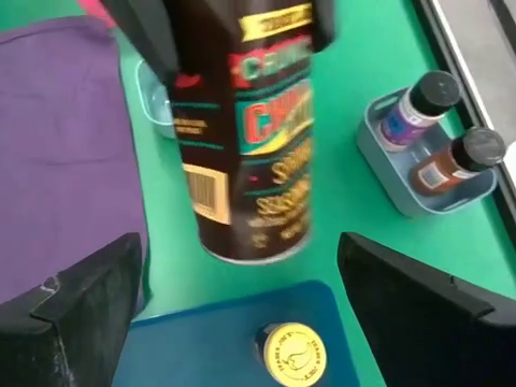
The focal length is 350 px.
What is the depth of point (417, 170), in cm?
43.4
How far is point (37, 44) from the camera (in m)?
0.503
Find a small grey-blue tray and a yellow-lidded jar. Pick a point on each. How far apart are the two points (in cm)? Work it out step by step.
Small grey-blue tray: at (390, 165), depth ≈ 40.3 cm
Yellow-lidded jar: at (289, 344), depth ≈ 29.3 cm
Difference in the image plane ≈ 21.3 cm
Depth difference = 40.3 − 29.3 = 11.0 cm
Straight-line distance = √(difference in the image plane² + depth difference²) = √(21.3² + 11.0²) = 24.0 cm
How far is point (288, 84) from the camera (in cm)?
11.2
